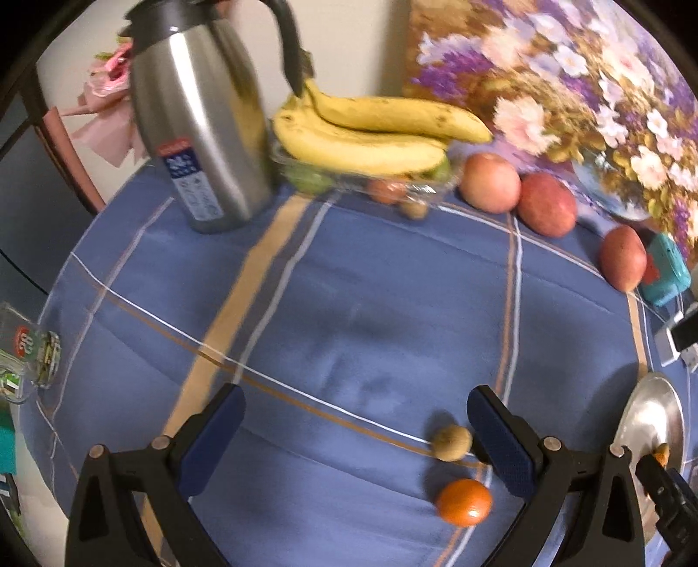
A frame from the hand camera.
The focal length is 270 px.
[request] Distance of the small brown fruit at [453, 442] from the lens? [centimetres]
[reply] 14.5 centimetres.
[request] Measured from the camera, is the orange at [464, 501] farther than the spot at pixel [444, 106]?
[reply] No.
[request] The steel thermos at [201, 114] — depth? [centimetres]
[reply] 14.3 centimetres.
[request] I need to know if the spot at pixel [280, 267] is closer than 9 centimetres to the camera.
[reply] No.
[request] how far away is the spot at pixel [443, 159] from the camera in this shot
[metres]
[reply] 0.216 metres.
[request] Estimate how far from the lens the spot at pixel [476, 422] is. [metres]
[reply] 0.096 metres.
